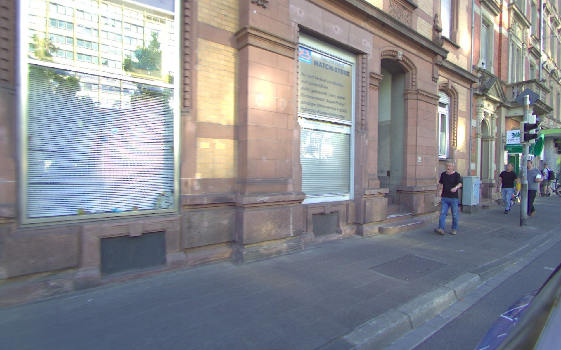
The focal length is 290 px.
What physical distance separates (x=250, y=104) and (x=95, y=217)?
8.52 ft

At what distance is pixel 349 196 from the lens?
21.2 ft

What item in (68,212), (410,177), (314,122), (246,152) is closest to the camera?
(68,212)

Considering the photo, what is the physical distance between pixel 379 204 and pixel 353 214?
0.73 metres

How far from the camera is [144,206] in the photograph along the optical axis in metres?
4.19

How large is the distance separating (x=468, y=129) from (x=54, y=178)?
1213 centimetres

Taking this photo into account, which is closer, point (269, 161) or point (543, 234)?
point (269, 161)

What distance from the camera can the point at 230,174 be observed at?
15.5 ft

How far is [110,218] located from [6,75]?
1830 mm

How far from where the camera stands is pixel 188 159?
4.26 meters

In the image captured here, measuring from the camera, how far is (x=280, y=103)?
16.1 feet

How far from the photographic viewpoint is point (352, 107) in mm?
6489

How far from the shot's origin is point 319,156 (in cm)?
593

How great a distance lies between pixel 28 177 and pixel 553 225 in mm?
11985

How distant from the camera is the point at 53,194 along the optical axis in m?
3.58

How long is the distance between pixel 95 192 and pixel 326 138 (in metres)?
4.20

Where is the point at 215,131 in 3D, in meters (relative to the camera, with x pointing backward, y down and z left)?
(-4.51, -0.60, 0.95)

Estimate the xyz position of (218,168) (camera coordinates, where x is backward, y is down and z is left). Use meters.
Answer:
(-4.55, -0.05, 0.91)

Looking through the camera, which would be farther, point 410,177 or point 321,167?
point 410,177

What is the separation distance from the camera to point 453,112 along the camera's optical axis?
33.4 feet

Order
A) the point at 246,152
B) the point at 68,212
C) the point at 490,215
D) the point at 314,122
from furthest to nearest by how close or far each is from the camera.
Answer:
the point at 490,215
the point at 314,122
the point at 246,152
the point at 68,212

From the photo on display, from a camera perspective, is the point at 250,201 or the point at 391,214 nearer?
the point at 250,201

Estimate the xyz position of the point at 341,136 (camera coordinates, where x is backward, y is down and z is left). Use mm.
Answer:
(-6351, -755, -1414)
